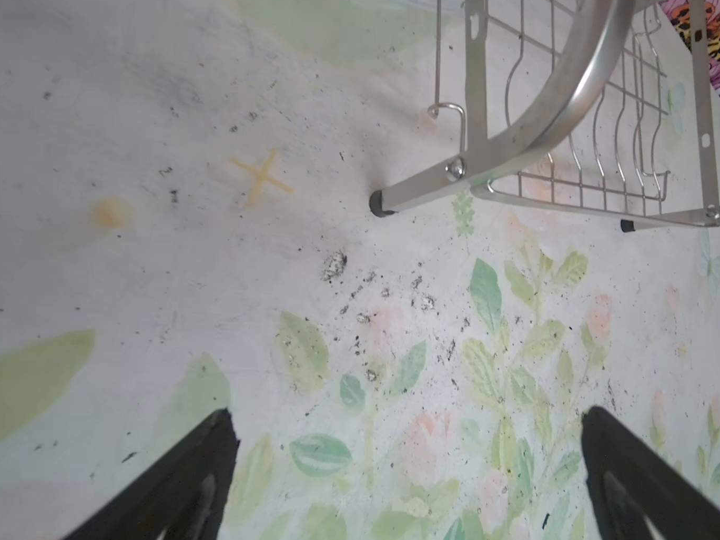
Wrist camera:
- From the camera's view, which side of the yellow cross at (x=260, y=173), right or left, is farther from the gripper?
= left
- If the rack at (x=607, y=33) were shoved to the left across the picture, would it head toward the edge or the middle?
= the middle
